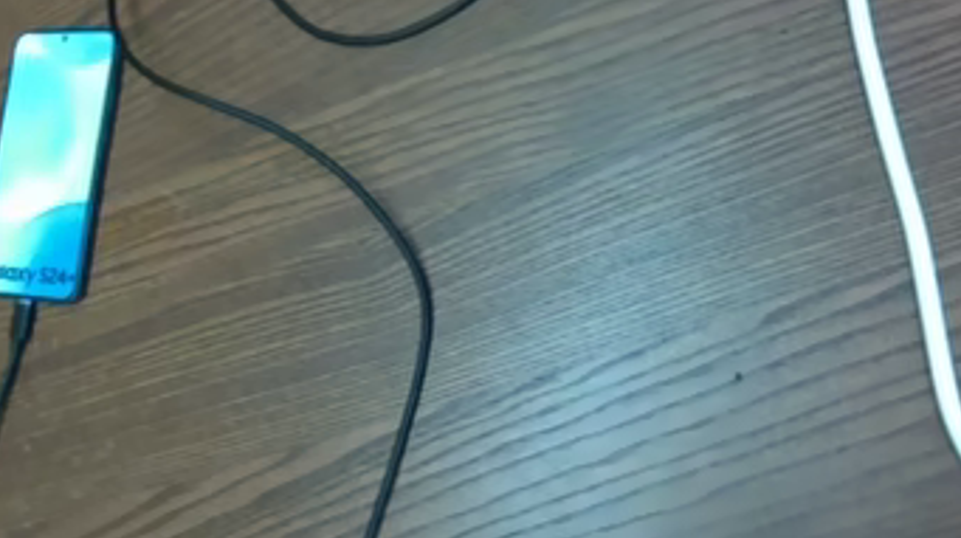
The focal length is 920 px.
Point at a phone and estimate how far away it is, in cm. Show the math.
Location: (69, 60)
Opposite edges: (27, 298), (72, 28)
Apparent size = sqrt((72 - 27)^2 + (298 - 28)^2) = 274 px
Real size ≈ 15.8 cm
Depth = focal length * real size / apparent size = 920 * 15.8 / 274 = 53.1 cm
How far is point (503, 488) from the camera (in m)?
0.420
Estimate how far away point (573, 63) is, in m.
0.433
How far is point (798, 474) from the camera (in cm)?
38.0
